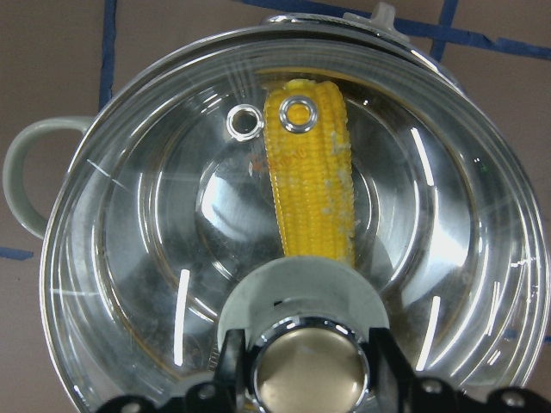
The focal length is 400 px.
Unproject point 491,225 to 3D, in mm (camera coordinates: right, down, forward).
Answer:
(109, 10, 205)

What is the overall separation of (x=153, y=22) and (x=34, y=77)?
103mm

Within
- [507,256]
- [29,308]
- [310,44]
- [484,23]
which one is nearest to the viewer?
[310,44]

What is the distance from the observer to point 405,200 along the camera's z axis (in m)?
0.256

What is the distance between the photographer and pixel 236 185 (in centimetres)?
28.6

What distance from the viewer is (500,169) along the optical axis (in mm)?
188

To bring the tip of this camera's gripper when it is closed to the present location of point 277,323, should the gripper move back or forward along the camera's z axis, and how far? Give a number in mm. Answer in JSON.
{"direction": "back", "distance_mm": 24}

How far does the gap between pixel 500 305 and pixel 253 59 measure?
174 millimetres

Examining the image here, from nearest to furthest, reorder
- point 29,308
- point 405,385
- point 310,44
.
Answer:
point 405,385, point 310,44, point 29,308

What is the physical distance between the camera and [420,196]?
0.246 metres

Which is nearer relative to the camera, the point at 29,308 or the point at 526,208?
the point at 526,208

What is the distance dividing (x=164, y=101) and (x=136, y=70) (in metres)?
0.143

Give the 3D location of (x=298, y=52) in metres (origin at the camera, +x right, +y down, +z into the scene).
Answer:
(0.009, -0.070, 0.181)

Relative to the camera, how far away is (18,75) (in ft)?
1.004

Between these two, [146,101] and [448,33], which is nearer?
[146,101]

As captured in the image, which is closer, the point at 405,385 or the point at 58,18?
the point at 405,385

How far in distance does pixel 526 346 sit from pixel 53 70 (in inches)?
14.09

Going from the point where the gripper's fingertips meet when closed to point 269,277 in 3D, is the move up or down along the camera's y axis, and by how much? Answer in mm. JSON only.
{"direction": "up", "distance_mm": 30}

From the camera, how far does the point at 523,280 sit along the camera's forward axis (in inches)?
7.75

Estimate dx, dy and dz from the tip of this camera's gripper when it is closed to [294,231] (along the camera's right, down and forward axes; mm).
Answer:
(-1, -43, 83)

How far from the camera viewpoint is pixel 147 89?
177 millimetres

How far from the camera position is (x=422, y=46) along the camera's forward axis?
0.296 m

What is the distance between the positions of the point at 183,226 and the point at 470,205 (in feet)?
0.583

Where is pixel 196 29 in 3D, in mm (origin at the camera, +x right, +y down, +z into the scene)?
(-59, -131, 295)

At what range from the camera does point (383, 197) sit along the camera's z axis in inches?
10.56

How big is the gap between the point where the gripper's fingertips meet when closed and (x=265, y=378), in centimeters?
3.0

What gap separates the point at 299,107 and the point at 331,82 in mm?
22
